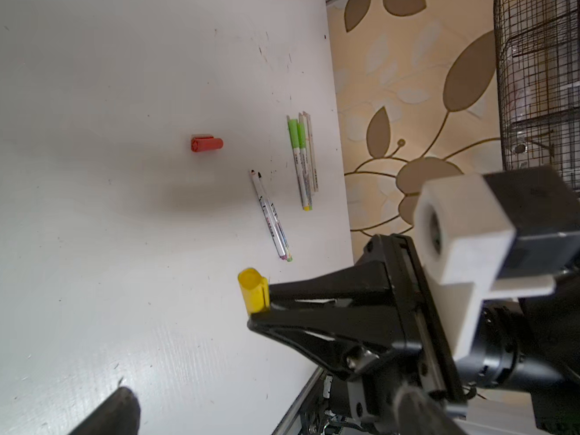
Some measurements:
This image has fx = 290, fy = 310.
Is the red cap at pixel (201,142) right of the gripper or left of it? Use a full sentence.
The red cap at pixel (201,142) is positioned to the gripper's left.
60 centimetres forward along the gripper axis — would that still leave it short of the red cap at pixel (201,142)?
no
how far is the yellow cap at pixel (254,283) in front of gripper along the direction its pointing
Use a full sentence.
Measured along the approach axis, the fingertips are short of the yellow cap at pixel (254,283) by 0.065 metres.
